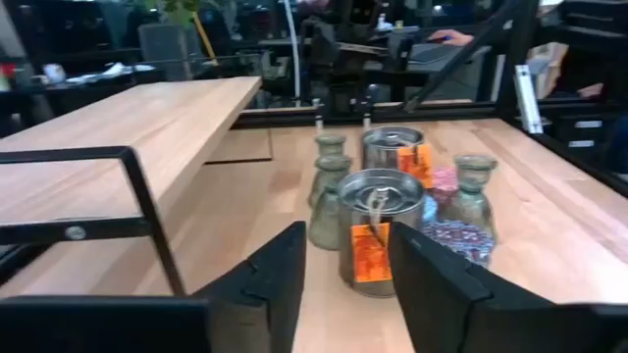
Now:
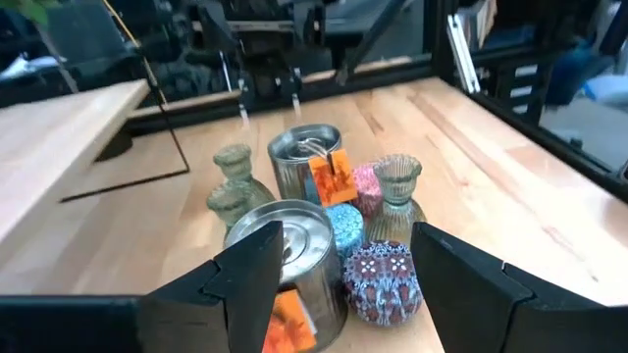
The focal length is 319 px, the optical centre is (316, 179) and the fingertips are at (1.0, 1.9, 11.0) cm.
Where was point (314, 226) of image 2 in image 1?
[407, 190]
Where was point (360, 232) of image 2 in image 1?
[434, 214]
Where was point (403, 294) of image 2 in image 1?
[475, 255]
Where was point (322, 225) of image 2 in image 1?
[414, 190]
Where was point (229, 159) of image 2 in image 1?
[328, 141]
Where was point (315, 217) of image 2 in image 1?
[408, 183]
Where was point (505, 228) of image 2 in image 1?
[563, 237]
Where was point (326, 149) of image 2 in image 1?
[412, 143]
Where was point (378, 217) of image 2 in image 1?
[450, 204]
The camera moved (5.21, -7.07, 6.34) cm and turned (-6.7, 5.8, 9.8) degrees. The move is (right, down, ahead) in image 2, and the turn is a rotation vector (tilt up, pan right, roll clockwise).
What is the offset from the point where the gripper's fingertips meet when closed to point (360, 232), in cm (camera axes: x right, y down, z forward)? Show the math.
Match in image 1: (434, 214)
Lens distortion: small
With the camera's turn undone = (434, 214) rotated by (6.7, -5.8, -9.8) degrees = (399, 159)
Parallax in y = 159 - 232 = -73 px
Pixels from centre = 159 - 179 = -20 px
Depth = (focal length * move down - pixels from centre * move ahead) / parallax = (319 * (-7.07) - (-20) * 6.34) / (-73) = (-2255.33 - (-126.8)) / (-73) = -2128.53 / (-73) = 29.2 cm
Right of the camera = (x - centre x) * depth / focal length = (360 - 316) * 29.2 / 319 = 4.0 cm
Down from the camera = (y - centre y) * depth / focal length = (232 - 179) * 29.2 / 319 = 4.9 cm
From the fingertips = (right, down, depth) - fingertips = (4.0, 4.9, 29.2) - (1.0, 1.9, 11.0) = (3.0, 3.0, 18.2) cm
Would the fingertips close on that exact spot? no
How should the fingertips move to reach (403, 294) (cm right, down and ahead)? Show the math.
Match in image 1: (475, 255)
Lens distortion: small
With the camera's turn undone = (475, 255) rotated by (6.7, -5.8, -9.8) degrees = (441, 191)
Parallax in y = 191 - 294 = -103 px
Pixels from centre = 191 - 179 = 12 px
Depth = (focal length * move down - pixels from centre * move ahead) / parallax = (319 * (-7.07) - 12 * 6.34) / (-103) = (-2255.33 - 76.08) / (-103) = -2331.41 / (-103) = 22.6 cm
Right of the camera = (x - centre x) * depth / focal length = (403 - 316) * 22.6 / 319 = 6.2 cm
Down from the camera = (y - centre y) * depth / focal length = (294 - 179) * 22.6 / 319 = 8.1 cm
From the fingertips = (right, down, depth) - fingertips = (6.2, 8.1, 22.6) - (1.0, 1.9, 11.0) = (5.2, 6.2, 11.6) cm
Would the fingertips close on that exact spot? no
